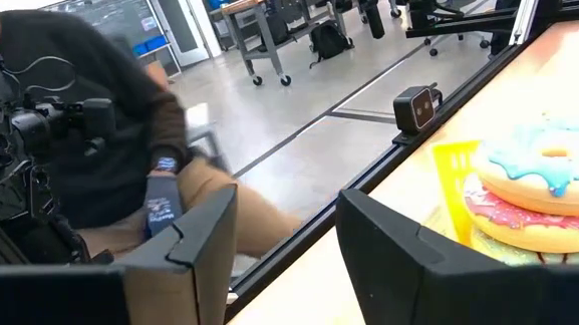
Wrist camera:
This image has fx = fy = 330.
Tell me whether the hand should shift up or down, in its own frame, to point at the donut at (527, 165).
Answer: down
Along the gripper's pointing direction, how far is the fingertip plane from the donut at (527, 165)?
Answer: ~8.1 centimeters
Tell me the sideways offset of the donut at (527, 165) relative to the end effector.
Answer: 15.0 centimeters to the right
